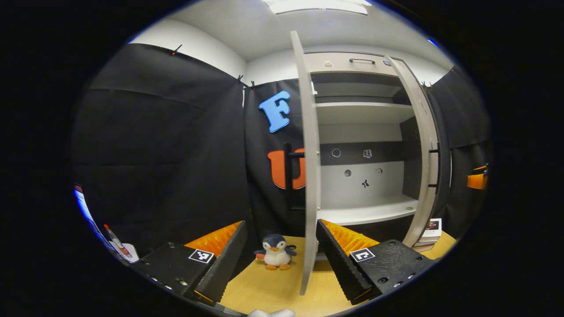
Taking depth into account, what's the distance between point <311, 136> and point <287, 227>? 106.1 cm
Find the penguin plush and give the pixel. <275, 252>
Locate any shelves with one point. <368, 213>
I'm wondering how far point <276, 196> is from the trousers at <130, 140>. I don't see the trousers anywhere in the frame.
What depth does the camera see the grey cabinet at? 51.7 cm
